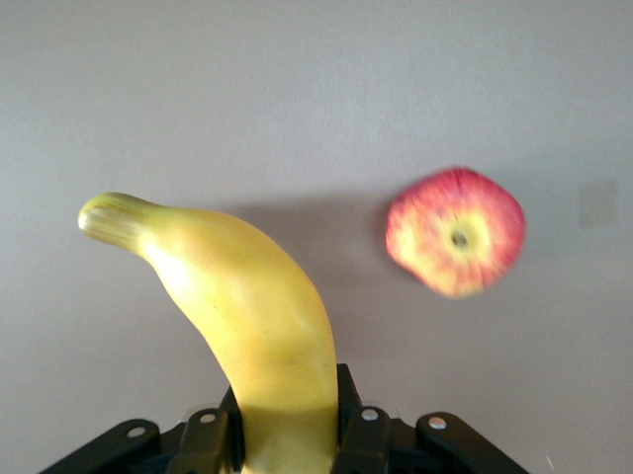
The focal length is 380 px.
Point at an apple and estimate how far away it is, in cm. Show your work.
Position in the image: (456, 226)
Opposite edges: (419, 278), (493, 180)
Span in the image = √((493 − 419)² + (278 − 180)²) = 123 px
Physical span ≈ 6.2 cm
Distance from the camera = focal length × physical span ÷ span in the image = 380 × 6.2 ÷ 123 = 19.2 cm
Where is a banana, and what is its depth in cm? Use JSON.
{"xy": [251, 301], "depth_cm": 11.1}
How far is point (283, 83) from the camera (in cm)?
23.8
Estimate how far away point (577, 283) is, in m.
0.253
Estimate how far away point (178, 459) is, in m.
0.090
